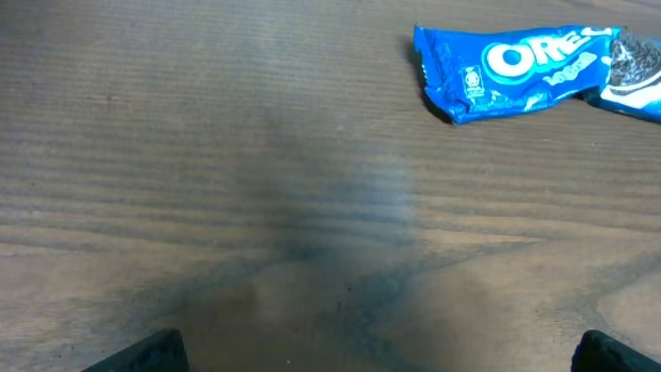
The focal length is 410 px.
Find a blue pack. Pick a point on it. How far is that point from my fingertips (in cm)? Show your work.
Where the fingertips would meet: pixel (373, 352), depth ≈ 9.5 cm
Blue pack: pixel (497, 74), depth ≈ 21.6 cm
Forward = object depth - fingertip depth = 21.6 - 9.5 = 12.1 cm
Right of the fingertips ≈ 6.5 cm
Down from the fingertips ≈ -10.5 cm
Straight-line distance = √(forward² + right² + down²) = √(12.1² + 6.5² + (-10.5)²) = 17.3 cm
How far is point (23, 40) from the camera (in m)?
0.202
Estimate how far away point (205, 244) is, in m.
0.176
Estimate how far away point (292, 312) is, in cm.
17.0
